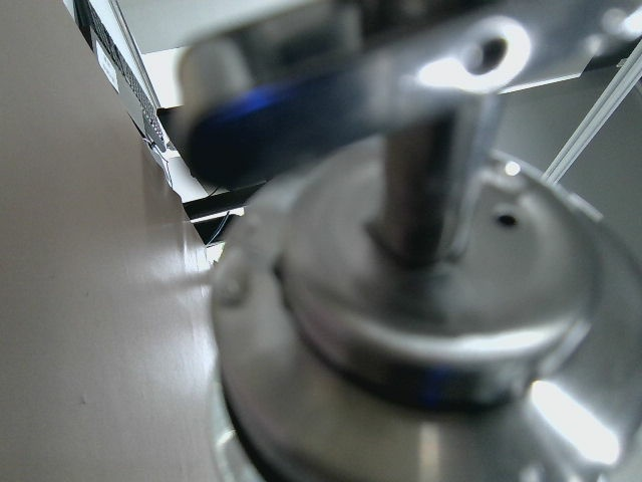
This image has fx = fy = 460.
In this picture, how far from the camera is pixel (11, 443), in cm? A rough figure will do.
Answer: Looks like 27 cm.
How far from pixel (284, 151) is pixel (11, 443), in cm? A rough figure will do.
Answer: Around 30 cm.
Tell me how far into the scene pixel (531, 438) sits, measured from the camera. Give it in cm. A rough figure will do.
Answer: Roughly 9 cm.
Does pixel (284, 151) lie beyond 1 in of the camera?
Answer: yes
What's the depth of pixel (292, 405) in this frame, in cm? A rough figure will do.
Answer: Roughly 12 cm from the viewpoint.
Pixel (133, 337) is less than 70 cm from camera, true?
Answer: yes
